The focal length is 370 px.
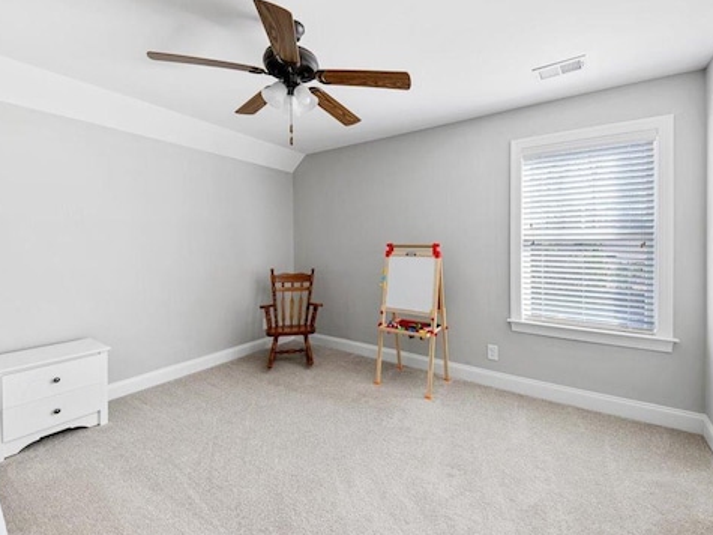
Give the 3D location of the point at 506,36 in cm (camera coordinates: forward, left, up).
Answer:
(190, -83, 127)

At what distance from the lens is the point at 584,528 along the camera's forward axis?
1.63 metres

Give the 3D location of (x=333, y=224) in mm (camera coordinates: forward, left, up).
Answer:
(4255, 246, 511)

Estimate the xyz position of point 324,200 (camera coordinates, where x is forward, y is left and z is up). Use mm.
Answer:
(4307, 356, 803)

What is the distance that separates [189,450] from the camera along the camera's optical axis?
2348 millimetres

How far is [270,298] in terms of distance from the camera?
4394mm

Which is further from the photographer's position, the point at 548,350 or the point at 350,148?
the point at 350,148

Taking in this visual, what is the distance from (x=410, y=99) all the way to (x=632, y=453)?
278 cm

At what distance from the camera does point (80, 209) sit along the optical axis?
113 inches

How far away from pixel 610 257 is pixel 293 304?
10.1 ft

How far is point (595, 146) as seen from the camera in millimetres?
2584

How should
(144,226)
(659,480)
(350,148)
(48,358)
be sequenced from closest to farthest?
(659,480)
(48,358)
(144,226)
(350,148)

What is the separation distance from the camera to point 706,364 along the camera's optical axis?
7.47ft

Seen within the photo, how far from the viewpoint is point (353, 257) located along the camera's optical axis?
4107 mm

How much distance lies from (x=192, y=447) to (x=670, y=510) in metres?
2.58

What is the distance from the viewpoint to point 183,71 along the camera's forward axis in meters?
2.39

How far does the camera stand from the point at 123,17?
72.0 inches

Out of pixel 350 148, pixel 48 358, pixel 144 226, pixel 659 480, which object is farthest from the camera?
pixel 350 148

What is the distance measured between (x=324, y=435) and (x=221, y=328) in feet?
6.29

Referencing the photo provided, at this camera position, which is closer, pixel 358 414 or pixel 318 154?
pixel 358 414

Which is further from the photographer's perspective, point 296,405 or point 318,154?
point 318,154

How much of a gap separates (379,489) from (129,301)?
99.6 inches

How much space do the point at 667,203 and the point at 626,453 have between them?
1.62m
